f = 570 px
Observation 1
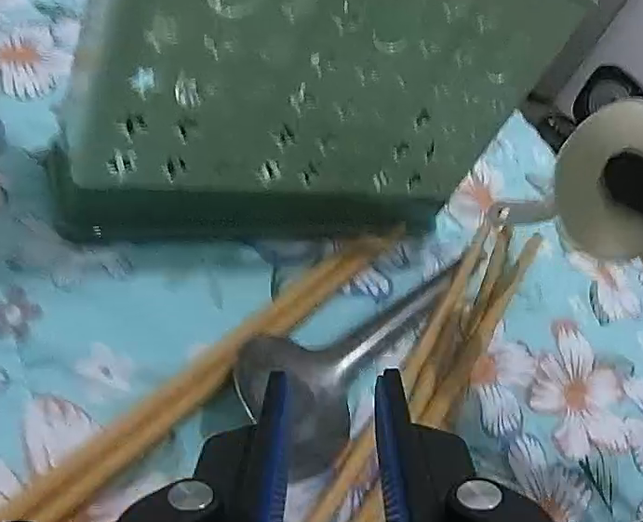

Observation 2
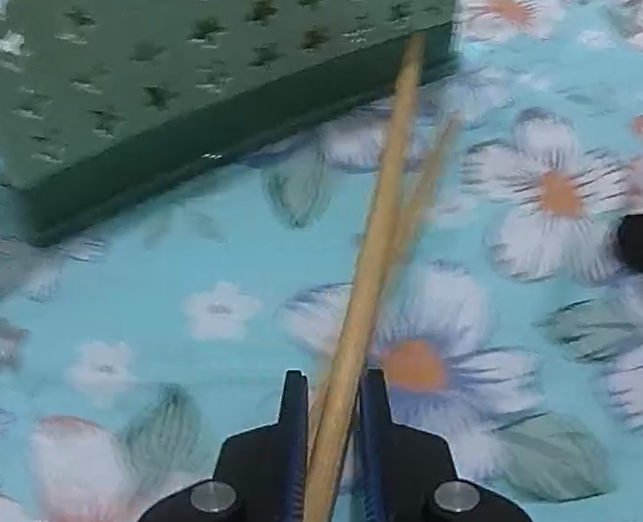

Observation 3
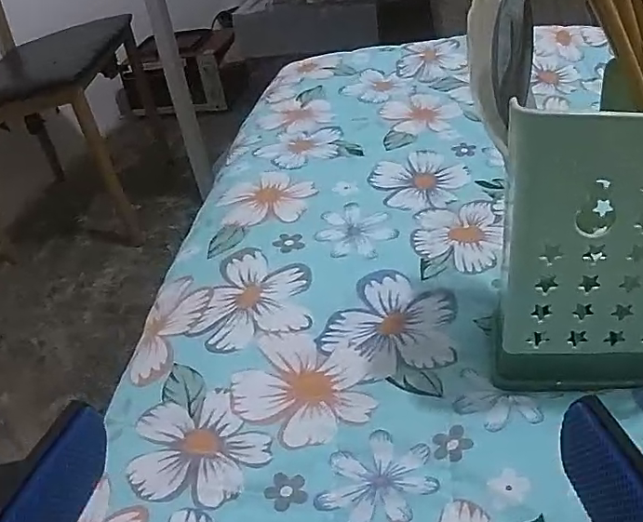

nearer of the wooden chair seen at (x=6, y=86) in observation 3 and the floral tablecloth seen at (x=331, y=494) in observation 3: the floral tablecloth
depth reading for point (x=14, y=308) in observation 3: 1124 millimeters
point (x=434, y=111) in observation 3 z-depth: 463 millimeters
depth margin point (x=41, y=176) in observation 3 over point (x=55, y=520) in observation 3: 1365 millimeters
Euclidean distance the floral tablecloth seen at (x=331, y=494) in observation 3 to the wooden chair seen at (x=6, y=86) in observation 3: 1093 millimeters
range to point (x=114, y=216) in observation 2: 173 millimeters
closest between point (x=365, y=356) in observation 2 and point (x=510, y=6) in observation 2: point (x=365, y=356) in observation 2
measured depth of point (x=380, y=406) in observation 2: 104 millimeters
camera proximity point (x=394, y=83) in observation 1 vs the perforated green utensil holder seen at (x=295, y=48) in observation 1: the perforated green utensil holder seen at (x=295, y=48) in observation 1
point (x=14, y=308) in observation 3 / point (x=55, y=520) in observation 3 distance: 1214 millimeters
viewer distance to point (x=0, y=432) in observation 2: 129 millimeters
